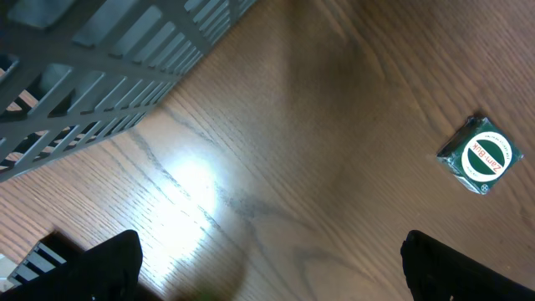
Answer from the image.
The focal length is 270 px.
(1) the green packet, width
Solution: 6.7 cm
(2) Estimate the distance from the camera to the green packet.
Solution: 30.1 cm
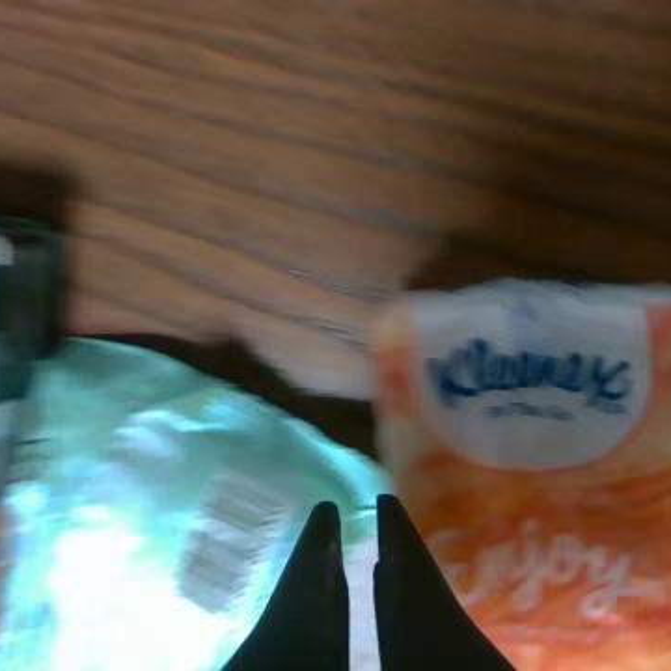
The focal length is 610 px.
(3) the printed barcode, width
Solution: 1.3 cm
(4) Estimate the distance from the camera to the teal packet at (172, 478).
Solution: 11.3 cm
